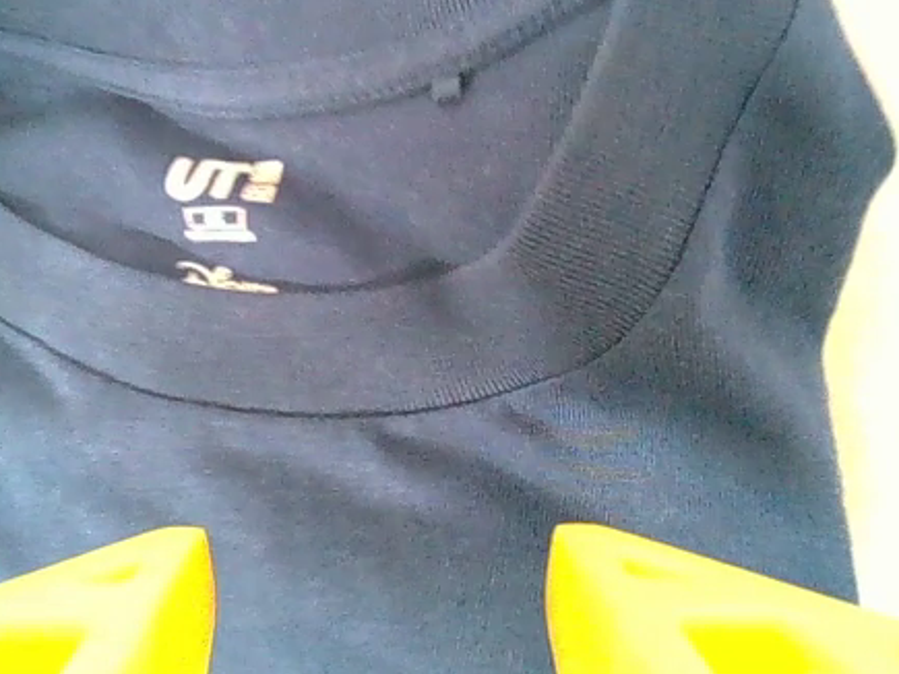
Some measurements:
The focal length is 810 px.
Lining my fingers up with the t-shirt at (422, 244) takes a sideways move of 1 cm to the right.
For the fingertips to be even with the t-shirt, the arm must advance 8 cm.
